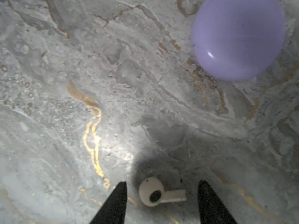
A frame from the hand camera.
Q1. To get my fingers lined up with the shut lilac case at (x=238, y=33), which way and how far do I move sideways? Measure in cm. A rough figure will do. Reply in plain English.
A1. Roughly 4 centimeters to the right for the shut lilac case at (x=238, y=33).

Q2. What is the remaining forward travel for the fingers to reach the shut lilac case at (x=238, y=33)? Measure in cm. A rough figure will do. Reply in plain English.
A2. Close to 2 centimeters.

